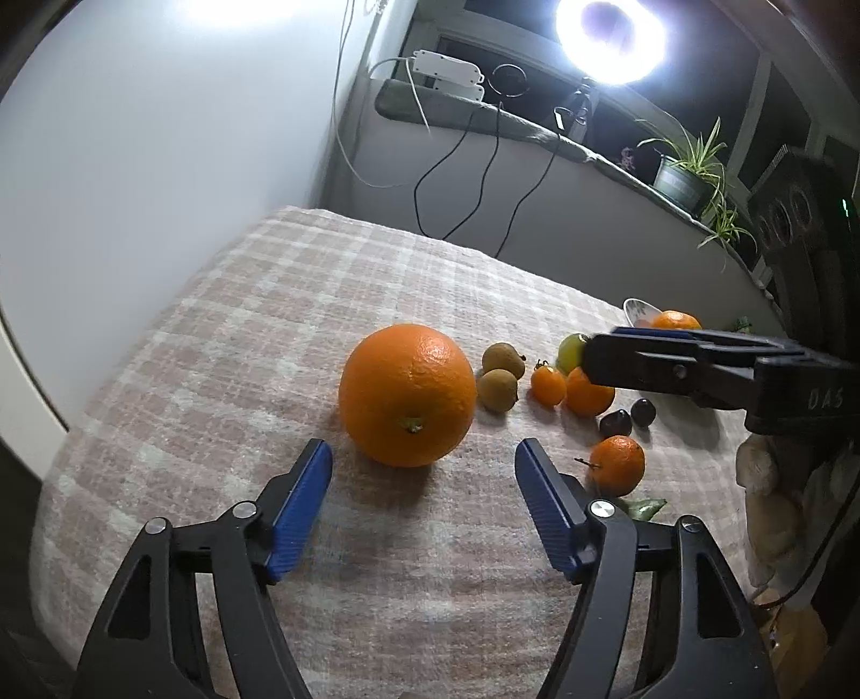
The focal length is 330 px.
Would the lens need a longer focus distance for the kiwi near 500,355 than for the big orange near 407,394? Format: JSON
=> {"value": "yes"}
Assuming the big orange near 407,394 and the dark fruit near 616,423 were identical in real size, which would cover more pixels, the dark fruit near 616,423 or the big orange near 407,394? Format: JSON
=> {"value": "the big orange"}
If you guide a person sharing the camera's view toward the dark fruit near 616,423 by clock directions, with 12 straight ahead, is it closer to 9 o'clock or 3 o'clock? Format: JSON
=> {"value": "3 o'clock"}
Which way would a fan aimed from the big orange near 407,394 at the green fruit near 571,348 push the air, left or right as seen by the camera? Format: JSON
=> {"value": "right"}
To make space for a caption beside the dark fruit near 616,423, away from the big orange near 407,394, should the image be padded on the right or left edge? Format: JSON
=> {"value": "right"}
